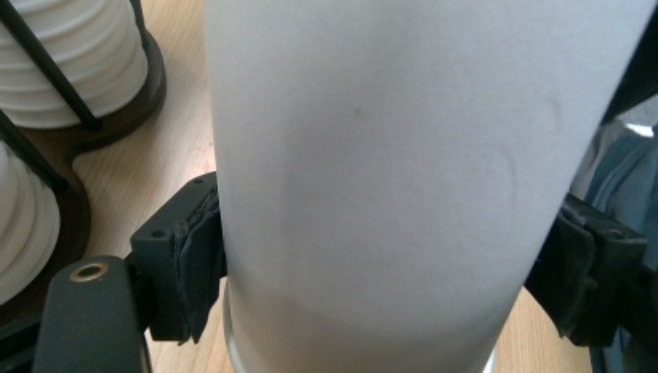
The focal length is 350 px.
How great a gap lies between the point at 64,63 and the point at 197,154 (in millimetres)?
76

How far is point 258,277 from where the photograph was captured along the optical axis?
6.8 cm

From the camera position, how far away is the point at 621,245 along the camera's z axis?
6.1 centimetres

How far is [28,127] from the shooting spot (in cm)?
17.6

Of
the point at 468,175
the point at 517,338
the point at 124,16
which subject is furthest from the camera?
the point at 517,338

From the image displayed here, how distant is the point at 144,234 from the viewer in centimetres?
6.4

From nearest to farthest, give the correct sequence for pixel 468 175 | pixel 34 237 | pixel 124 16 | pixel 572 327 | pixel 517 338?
pixel 468 175 < pixel 572 327 < pixel 34 237 < pixel 124 16 < pixel 517 338

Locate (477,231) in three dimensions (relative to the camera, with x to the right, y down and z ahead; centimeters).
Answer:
(2.3, 0.7, 5.4)

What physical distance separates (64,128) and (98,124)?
16 millimetres

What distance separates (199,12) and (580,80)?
0.270 m

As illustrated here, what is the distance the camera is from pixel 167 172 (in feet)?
0.649

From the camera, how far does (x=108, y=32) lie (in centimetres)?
15.9

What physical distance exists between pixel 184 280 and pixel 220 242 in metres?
0.014

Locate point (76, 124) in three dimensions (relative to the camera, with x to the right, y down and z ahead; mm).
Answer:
(-134, -33, 182)

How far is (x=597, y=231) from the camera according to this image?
64 millimetres

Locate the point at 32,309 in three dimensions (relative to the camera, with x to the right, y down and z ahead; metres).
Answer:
(-0.129, 0.054, 0.150)

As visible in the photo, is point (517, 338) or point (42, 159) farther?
point (517, 338)

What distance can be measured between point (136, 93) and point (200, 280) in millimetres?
163

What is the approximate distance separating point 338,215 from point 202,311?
0.047 meters

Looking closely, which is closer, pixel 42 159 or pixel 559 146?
pixel 559 146

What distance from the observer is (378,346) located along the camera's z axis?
0.065 meters

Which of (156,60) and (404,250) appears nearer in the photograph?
(404,250)

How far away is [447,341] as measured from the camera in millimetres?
67
